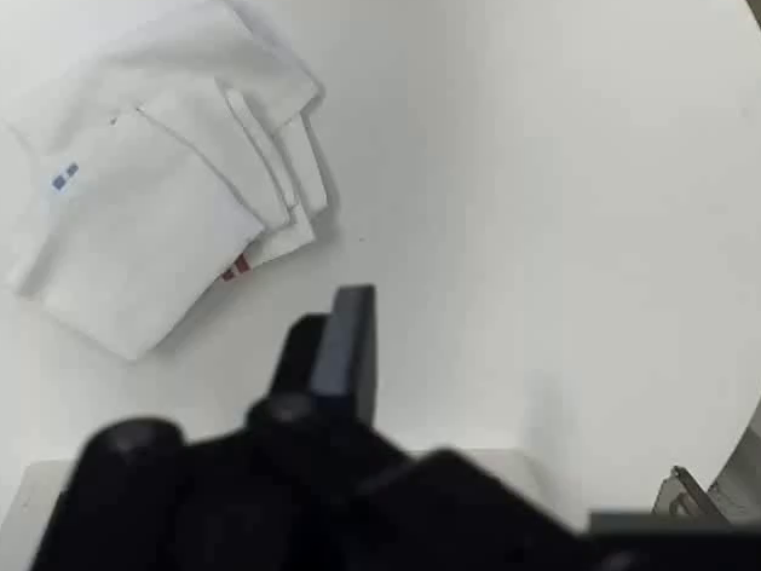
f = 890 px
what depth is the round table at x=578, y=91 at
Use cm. Roughly 76.2 centimeters.
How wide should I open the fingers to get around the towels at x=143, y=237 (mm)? About 197 millimeters, judging by the image.
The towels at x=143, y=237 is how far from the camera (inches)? Roughly 27.8 inches.
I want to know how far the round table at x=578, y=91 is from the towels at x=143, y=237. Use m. About 0.380 meters apart.
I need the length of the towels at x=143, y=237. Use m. Around 0.291 meters, longest side.
